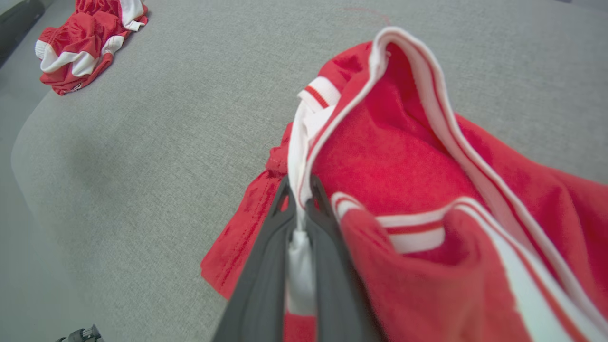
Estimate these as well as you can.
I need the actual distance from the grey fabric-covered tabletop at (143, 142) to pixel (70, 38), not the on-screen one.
Approximately 0.239 metres.
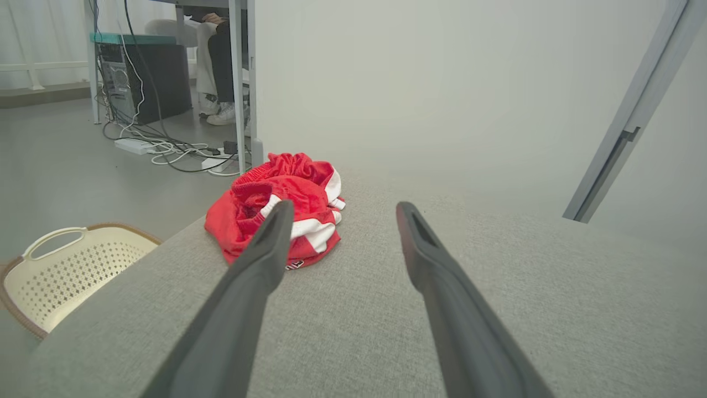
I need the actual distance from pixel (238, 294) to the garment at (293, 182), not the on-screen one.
Approximately 0.260 metres.
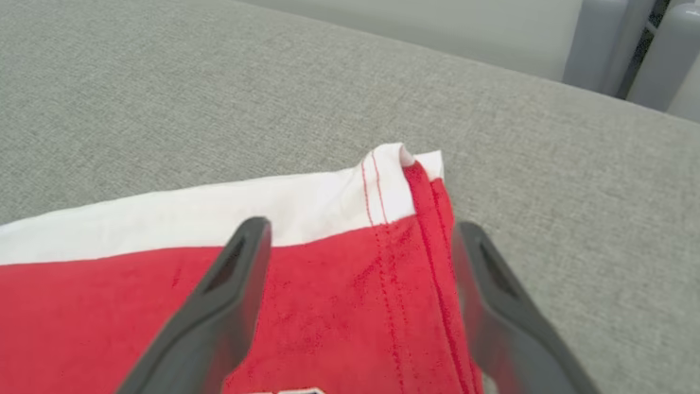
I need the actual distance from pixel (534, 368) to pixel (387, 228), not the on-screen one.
Approximately 0.106 metres.
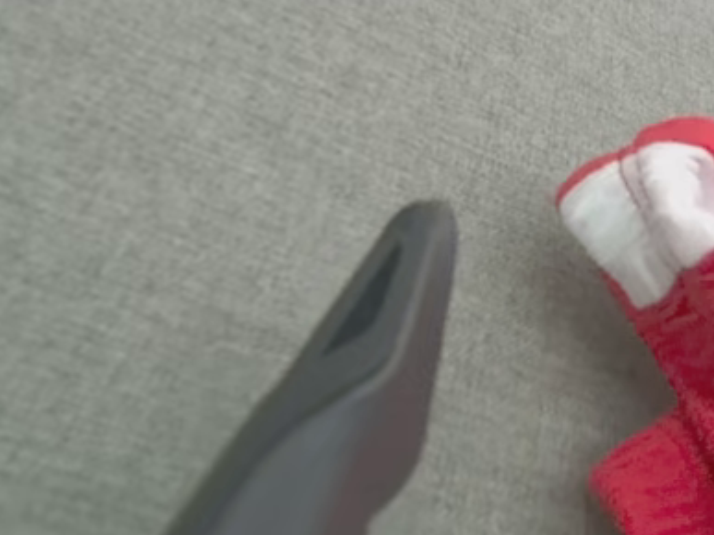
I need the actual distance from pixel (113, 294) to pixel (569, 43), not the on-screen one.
Approximately 0.115 metres.
